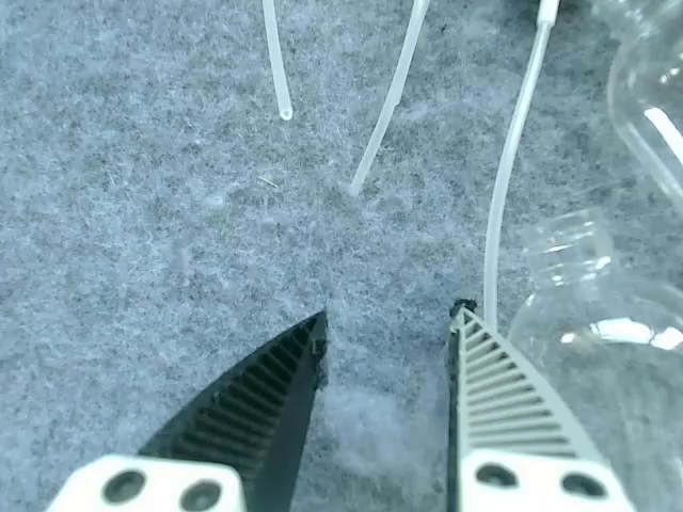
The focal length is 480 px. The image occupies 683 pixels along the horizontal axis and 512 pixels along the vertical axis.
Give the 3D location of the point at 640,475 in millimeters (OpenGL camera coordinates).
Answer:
(77, -56, -123)

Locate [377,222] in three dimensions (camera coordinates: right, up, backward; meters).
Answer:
(0.010, 0.010, -0.137)

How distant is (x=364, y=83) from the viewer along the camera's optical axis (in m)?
0.14

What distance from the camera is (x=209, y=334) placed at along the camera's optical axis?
0.14 m

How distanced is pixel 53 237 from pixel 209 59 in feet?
0.24

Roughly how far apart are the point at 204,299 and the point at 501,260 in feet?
0.28

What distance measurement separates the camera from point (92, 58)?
0.15m

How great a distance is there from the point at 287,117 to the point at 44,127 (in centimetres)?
7.8

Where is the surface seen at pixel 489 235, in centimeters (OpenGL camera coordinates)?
(4.1, 0.6, -13.3)

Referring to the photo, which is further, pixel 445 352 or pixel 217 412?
pixel 445 352

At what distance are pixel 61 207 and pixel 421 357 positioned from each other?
0.12m

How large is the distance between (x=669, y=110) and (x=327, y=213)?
0.305 ft

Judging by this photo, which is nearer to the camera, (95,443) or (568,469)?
(568,469)

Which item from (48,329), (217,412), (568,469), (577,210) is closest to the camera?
(568,469)

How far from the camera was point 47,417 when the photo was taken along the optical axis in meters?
0.15

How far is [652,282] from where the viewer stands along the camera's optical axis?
126mm

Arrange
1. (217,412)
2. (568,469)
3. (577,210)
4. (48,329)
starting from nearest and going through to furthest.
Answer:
(568,469), (217,412), (577,210), (48,329)

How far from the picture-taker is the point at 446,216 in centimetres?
13.4

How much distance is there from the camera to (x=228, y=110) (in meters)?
0.14

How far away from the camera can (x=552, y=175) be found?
0.13m

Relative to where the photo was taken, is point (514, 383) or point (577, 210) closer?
point (514, 383)

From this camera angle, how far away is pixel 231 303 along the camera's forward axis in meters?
0.14

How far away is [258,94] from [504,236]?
81 millimetres
